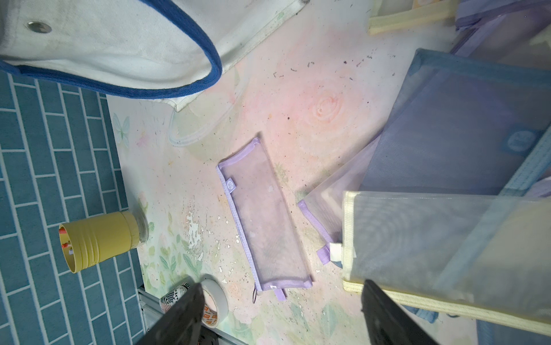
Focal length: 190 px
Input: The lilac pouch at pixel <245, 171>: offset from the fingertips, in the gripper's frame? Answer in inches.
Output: 2 in left, 2 in down, 10 in forward
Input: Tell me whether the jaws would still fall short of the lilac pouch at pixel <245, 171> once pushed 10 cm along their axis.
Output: yep
